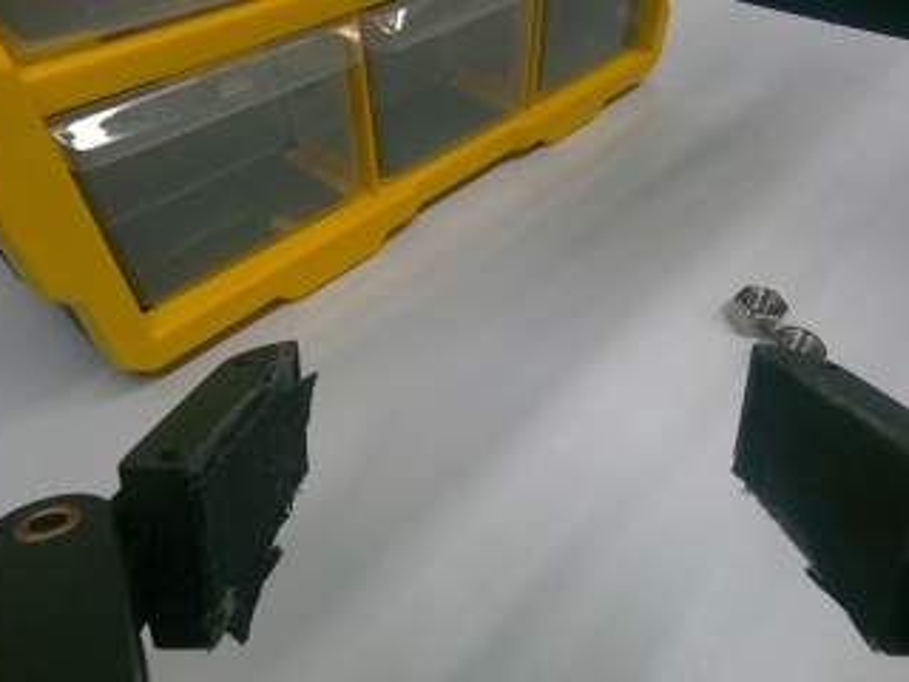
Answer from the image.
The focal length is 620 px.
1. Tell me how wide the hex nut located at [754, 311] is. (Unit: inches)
0.9 in
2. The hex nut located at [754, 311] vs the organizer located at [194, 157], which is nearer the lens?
The organizer
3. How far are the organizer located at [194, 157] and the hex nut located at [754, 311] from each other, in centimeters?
23.5 cm
